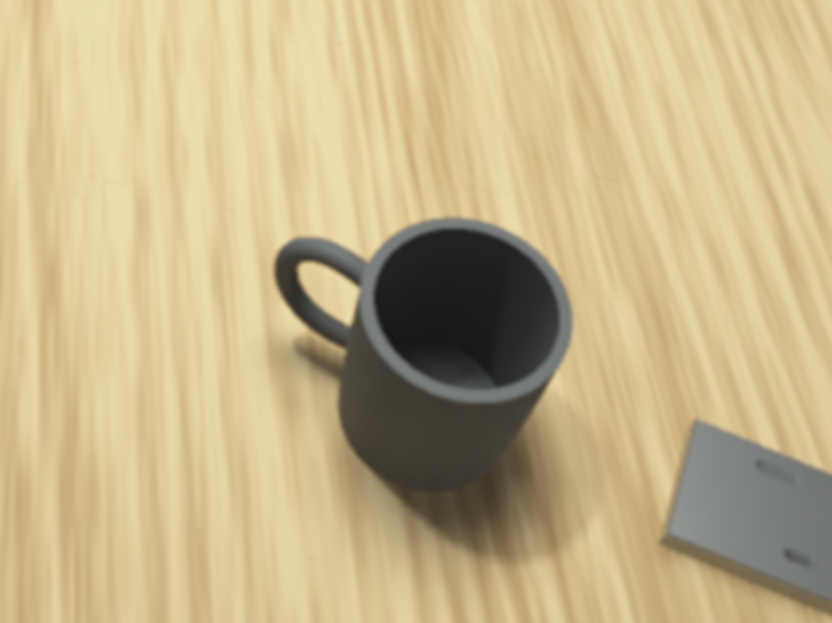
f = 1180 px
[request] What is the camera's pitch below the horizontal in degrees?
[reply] 56
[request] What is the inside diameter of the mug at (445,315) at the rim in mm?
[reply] 69
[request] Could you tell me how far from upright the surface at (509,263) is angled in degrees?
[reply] 0
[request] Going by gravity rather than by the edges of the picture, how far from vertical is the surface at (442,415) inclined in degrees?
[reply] 0
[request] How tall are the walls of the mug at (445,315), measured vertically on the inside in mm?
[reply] 80
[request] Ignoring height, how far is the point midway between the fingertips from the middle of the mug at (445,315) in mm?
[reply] 201
